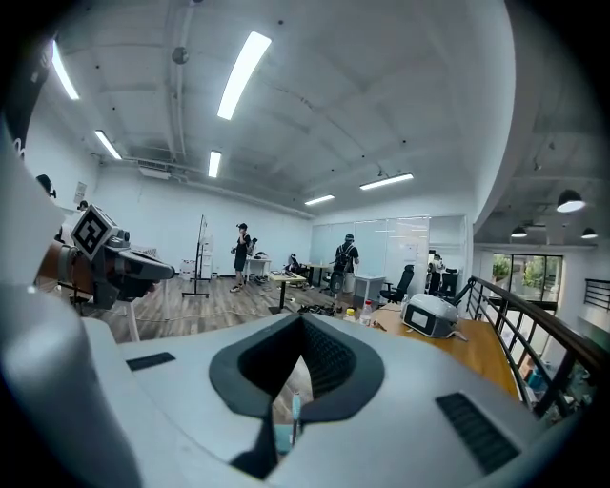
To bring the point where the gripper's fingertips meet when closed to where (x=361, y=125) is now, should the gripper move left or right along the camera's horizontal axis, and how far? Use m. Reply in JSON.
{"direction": "right", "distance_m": 1.187}

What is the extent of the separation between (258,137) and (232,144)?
793 millimetres

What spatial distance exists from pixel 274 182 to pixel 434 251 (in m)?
6.54

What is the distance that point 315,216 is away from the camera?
6332 millimetres

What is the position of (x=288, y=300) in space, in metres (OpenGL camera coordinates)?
(-0.366, -1.413, -3.305)

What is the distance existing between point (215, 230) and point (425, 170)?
638.0cm

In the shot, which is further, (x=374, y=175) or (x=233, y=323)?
(x=374, y=175)

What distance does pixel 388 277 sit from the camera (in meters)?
3.52

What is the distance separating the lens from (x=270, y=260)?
5.08 meters

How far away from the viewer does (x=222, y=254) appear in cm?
444.1

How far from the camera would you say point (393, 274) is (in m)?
3.44

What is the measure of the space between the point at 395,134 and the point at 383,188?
5.940ft

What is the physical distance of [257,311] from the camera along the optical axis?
2539mm

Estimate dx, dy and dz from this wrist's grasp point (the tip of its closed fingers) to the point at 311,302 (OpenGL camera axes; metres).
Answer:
(0.192, -1.431, -3.253)

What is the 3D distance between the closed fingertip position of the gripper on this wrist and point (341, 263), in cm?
290.3

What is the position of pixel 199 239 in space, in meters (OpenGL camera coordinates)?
(-2.152, 0.045, -2.616)

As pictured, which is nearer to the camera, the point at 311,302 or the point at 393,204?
the point at 311,302

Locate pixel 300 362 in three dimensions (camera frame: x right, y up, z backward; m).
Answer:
(-0.032, -1.344, -1.328)

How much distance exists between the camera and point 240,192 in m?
4.38

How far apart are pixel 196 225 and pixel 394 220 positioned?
596.0cm

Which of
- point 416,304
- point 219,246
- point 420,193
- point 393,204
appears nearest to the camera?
point 416,304

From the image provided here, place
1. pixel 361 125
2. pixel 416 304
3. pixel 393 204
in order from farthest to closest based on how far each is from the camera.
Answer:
pixel 393 204, pixel 361 125, pixel 416 304

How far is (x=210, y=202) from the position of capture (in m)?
4.20

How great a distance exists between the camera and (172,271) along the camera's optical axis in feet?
0.67

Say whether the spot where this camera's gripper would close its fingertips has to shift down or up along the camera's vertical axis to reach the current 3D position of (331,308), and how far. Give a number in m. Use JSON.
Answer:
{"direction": "down", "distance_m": 1.332}

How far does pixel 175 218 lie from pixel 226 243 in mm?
1819
